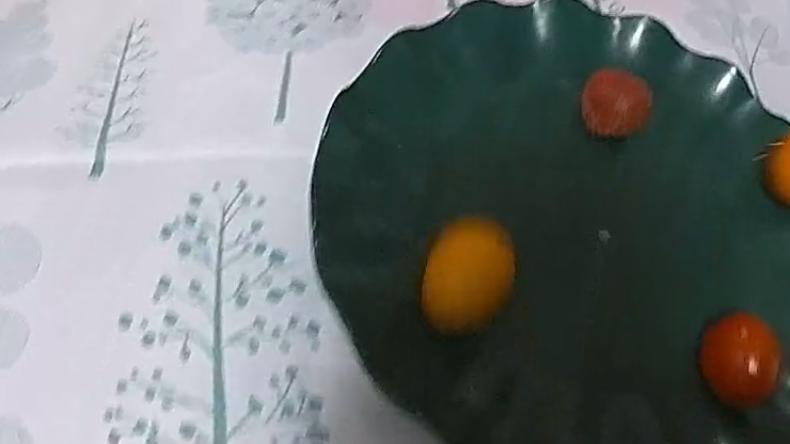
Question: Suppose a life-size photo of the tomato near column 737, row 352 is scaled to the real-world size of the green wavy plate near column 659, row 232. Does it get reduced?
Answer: no

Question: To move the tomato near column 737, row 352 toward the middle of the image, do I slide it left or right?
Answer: left

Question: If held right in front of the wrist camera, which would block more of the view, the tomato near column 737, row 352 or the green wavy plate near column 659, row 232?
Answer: the green wavy plate

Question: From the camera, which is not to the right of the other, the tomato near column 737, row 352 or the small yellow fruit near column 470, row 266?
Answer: the small yellow fruit

